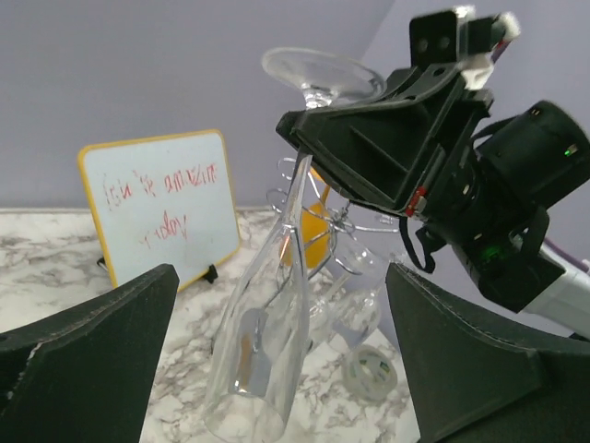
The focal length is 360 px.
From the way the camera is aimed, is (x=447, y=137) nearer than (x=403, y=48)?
Yes

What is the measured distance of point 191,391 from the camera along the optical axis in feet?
1.84

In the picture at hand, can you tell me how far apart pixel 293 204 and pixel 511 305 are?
0.23 m

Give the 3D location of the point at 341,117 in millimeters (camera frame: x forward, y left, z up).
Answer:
(198, -24, 59)

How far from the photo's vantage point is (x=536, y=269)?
0.30 metres

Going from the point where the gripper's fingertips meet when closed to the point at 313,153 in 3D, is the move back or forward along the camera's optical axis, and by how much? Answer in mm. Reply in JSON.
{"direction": "forward", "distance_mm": 50}

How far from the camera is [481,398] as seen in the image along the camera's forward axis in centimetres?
7.2

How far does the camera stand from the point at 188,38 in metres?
0.65

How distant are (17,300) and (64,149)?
0.28 meters

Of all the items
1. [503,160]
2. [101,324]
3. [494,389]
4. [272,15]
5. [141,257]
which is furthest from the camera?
[272,15]

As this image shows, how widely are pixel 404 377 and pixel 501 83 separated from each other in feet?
2.21

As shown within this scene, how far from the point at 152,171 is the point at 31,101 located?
0.693 feet

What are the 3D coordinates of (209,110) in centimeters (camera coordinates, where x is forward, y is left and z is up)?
(78.7, 19.3, 25.2)

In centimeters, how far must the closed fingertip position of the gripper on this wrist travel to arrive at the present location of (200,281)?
64.4

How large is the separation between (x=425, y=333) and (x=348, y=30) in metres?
0.91

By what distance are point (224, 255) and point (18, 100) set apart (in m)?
0.45

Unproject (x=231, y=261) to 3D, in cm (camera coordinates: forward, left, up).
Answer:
(85.3, 15.6, -8.4)

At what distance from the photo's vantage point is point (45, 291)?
571mm

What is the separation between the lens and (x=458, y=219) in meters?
0.28

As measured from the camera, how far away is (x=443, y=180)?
0.23 metres

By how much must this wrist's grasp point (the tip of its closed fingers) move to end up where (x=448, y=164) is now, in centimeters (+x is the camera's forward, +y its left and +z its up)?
(8.0, -10.2, 5.8)

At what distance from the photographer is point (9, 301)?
0.53m

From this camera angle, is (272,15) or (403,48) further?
(403,48)

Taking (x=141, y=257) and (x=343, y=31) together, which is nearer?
(x=141, y=257)

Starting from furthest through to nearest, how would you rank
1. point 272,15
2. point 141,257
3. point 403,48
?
point 403,48 → point 272,15 → point 141,257

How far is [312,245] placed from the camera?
626 millimetres

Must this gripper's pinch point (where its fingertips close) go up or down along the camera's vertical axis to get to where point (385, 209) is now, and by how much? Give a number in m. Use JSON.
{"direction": "up", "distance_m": 0.029}
